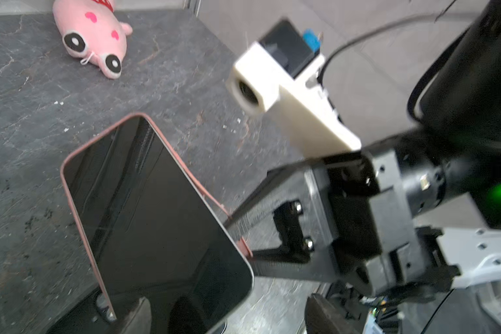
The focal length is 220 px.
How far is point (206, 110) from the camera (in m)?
0.475
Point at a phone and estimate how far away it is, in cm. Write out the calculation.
Position in the image: (165, 255)
Endpoints: (96, 276), (206, 203)
Size in pixels = sqrt((206 - 96)**2 + (276 - 203)**2) = 132 px
Physical size ~ 7.8 cm
Depth = focal length * physical size / size in pixels = 220 * 7.8 / 132 = 13.0 cm
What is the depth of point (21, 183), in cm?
27.7
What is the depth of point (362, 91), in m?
0.535
